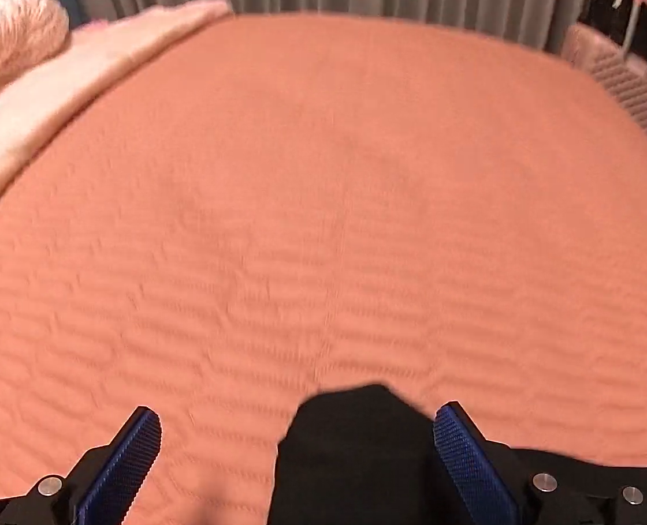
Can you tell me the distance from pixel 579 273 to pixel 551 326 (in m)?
0.07

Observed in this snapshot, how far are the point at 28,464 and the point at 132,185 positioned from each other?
0.788 ft

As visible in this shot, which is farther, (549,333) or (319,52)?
(319,52)

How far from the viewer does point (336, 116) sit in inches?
13.93

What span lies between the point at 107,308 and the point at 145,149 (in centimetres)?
19.7

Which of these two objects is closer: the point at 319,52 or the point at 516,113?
the point at 516,113

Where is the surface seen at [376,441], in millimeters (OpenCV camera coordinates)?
(26, 81, 147)

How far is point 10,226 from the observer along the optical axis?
257 mm

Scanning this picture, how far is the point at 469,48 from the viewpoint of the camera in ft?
2.06

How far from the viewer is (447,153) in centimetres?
31.5

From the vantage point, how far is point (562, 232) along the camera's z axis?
25.3 cm

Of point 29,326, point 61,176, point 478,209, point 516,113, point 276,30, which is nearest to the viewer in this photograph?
point 29,326

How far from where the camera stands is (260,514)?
0.421 feet

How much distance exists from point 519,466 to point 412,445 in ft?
0.27

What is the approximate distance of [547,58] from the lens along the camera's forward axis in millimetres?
724

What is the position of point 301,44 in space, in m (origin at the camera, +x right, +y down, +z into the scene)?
(-0.032, -0.391, 0.552)

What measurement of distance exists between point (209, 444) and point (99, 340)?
3.88 inches

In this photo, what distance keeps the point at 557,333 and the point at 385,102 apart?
307 millimetres

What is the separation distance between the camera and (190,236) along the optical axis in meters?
0.24

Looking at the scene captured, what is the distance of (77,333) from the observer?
0.18 metres

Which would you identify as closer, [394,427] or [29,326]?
[394,427]

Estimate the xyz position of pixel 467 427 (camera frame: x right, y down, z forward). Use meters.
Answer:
(0.045, 0.048, 0.093)

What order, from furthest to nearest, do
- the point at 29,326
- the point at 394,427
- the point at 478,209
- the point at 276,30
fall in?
the point at 276,30 → the point at 478,209 → the point at 29,326 → the point at 394,427
